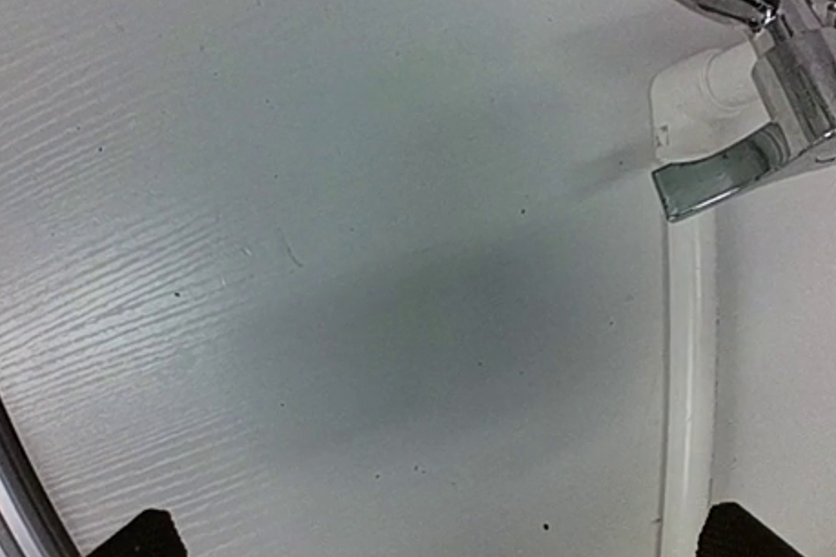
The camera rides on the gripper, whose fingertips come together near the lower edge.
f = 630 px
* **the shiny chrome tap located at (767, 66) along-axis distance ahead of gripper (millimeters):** 86
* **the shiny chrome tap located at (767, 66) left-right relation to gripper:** right
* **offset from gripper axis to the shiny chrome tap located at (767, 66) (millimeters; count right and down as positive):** [82, -62]
